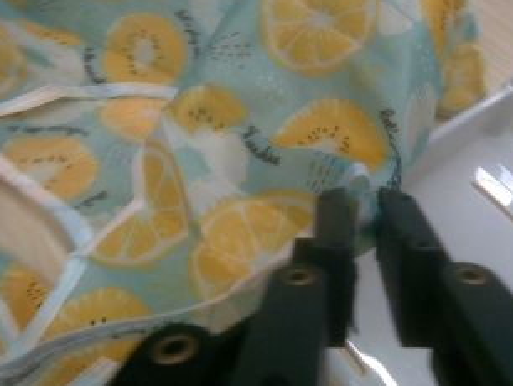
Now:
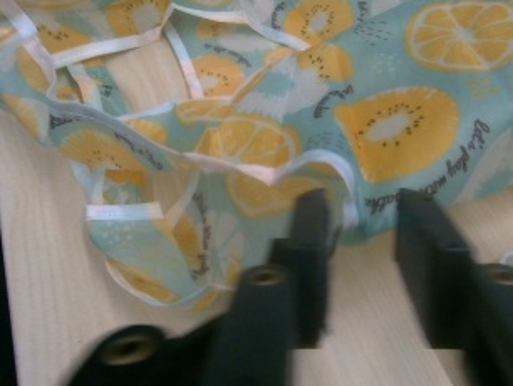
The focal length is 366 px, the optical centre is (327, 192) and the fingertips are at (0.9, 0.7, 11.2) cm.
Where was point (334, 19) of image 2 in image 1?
[160, 42]
